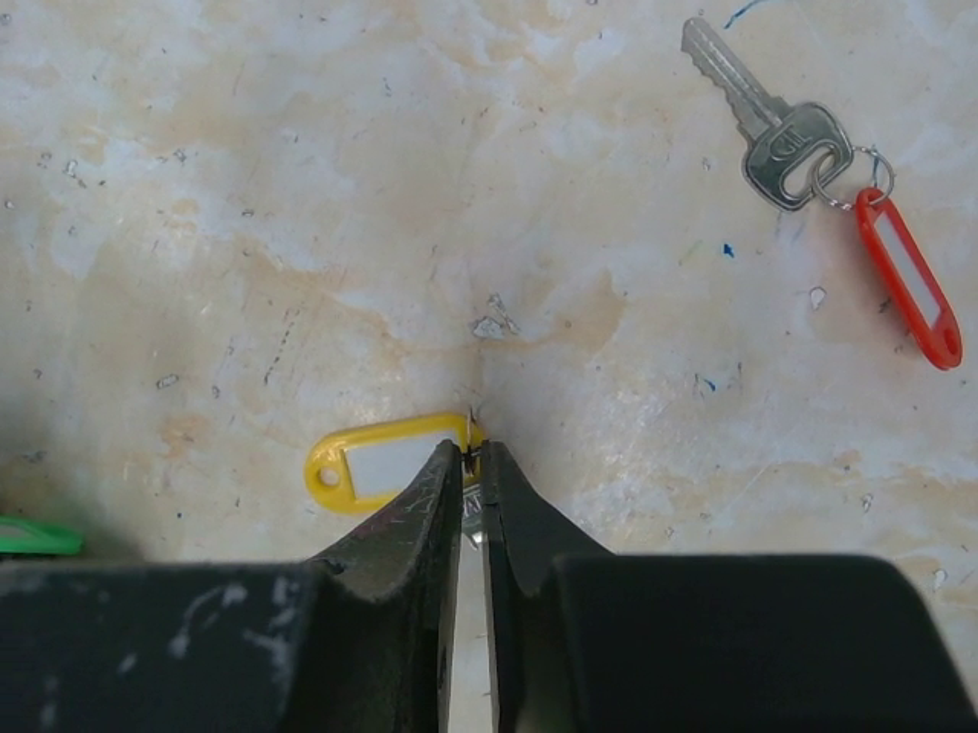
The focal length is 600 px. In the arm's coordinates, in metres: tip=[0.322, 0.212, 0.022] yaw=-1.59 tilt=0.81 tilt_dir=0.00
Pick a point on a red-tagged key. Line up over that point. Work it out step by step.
Red-tagged key: pixel (911, 283)
Where the gripper would land: (475, 446)
Error right in the picture: about 0.105 m
Error up in the picture: about 0.043 m
Picture right, in the arm's axes = (cos(yaw), sin(yaw)) = (cos(-1.59), sin(-1.59)) = (-0.019, -1.000)
Picture up, in the arm's axes = (-sin(yaw), cos(yaw)) = (1.000, -0.019)
Move = error right * picture right + error up * picture up = 0.105 * (-0.019, -1.000) + 0.043 * (1.000, -0.019) = (0.041, -0.106) m
Target = tip + move = (0.322, 0.212) + (0.041, -0.106) = (0.363, 0.106) m
Distance to move = sqrt(0.041^2 + (-0.106)^2) = 0.114 m
Already lined up (within 0.02 m)? 0.114 >= 0.02, so no
